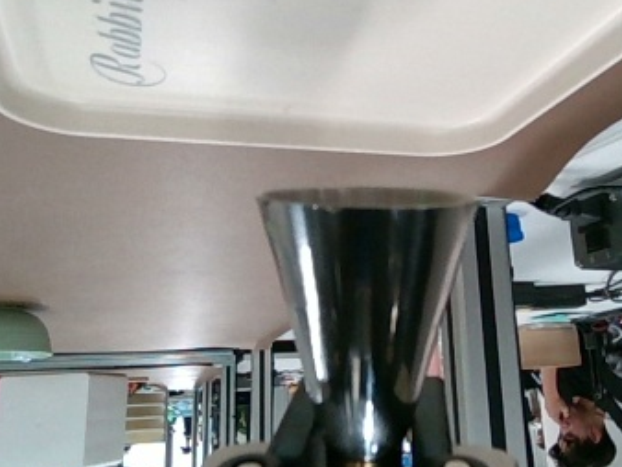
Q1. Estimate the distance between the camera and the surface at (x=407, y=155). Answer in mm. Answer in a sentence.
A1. Seen from the camera, the surface at (x=407, y=155) lies at a depth of 360 millimeters.

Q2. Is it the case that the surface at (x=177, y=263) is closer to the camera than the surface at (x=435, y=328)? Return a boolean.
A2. False

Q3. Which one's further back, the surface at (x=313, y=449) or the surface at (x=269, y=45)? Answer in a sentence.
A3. Comparing the surface at (x=313, y=449) with the surface at (x=269, y=45), the object at greater depth is the surface at (x=269, y=45).

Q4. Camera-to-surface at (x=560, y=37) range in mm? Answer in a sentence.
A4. In camera coordinates, the surface at (x=560, y=37) has a depth of 258 millimeters.

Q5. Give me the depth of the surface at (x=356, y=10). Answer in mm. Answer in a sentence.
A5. From where the picture was taken, the surface at (x=356, y=10) is about 241 millimeters away.

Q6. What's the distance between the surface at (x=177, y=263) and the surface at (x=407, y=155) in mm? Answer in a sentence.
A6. As the crow flies, the surface at (x=177, y=263) to the surface at (x=407, y=155) is 377 millimeters.

